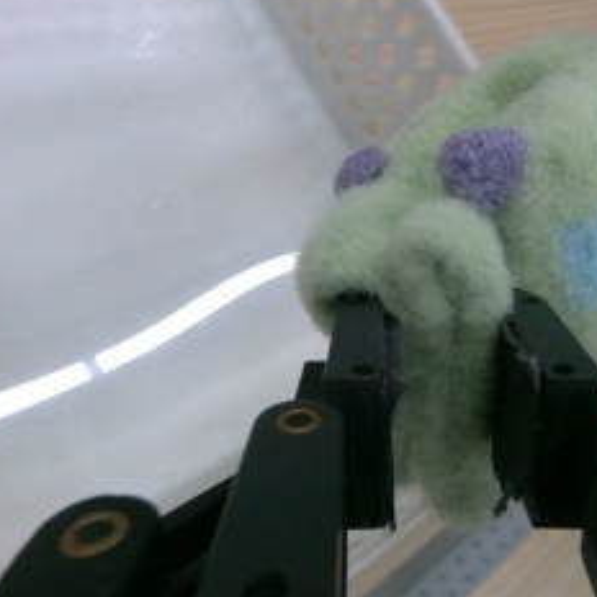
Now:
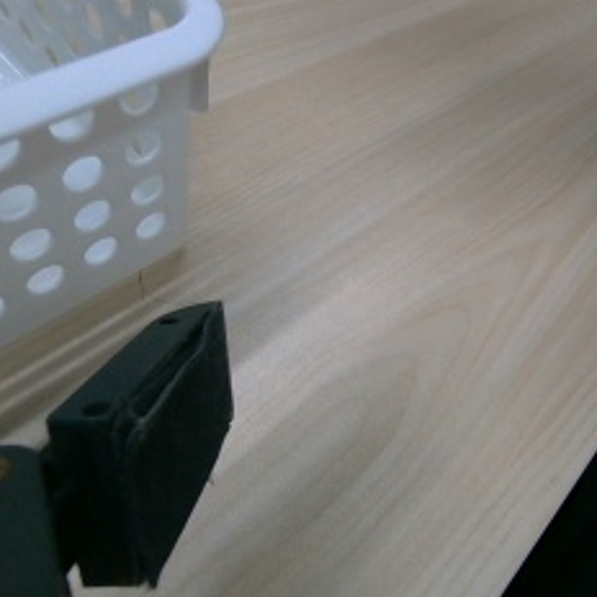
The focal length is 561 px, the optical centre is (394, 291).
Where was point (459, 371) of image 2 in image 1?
out of view
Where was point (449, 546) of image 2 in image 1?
out of view
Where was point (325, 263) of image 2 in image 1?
hidden
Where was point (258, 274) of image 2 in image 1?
hidden
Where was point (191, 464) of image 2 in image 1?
on the gripper
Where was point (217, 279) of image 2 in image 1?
hidden
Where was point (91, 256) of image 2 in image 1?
hidden
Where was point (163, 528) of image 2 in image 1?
on the gripper
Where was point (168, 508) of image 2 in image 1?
on the gripper
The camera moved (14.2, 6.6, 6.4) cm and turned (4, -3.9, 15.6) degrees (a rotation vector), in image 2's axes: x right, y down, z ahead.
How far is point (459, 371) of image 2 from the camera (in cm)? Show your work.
In image 1: out of view, so can't triangulate
Depth by eye: about 18.3 cm
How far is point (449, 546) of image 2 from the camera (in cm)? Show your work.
In image 1: out of view, so can't triangulate
Depth by eye: about 15.2 cm
